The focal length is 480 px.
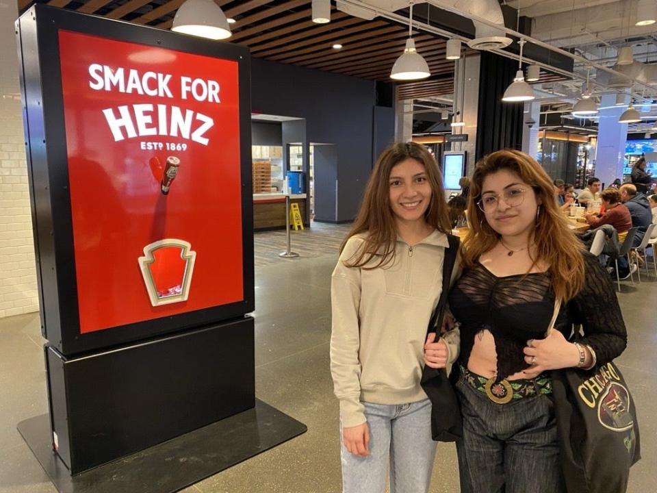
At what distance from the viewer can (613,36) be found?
9.61 meters

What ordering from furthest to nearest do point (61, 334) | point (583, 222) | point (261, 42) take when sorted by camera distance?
point (261, 42)
point (583, 222)
point (61, 334)

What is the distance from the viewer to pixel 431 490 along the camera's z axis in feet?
7.45

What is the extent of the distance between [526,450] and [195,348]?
190 centimetres

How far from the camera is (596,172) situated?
16797 mm

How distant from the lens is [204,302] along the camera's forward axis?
269 cm

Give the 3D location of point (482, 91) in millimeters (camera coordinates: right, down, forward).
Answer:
(3003, -3030, 9320)

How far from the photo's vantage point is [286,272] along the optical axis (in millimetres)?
6965

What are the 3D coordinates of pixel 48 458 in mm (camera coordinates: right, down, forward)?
(-1451, 1099, 2475)

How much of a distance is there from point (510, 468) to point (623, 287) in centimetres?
603

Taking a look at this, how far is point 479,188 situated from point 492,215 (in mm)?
112

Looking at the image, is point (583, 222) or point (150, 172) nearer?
point (150, 172)

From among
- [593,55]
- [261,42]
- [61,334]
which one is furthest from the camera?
[593,55]

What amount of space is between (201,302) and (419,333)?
1630 millimetres

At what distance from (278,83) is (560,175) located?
21.3m

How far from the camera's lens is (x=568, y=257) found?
49.6 inches

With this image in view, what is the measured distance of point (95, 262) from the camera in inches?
88.7

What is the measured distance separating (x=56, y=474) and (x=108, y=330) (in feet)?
2.46

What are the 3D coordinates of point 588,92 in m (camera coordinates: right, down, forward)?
(4.99, -2.96, 9.13)

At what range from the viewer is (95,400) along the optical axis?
2350 mm

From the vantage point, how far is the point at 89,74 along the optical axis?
2129mm

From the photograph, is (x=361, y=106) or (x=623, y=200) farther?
(x=361, y=106)

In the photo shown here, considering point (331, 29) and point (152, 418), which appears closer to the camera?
point (152, 418)
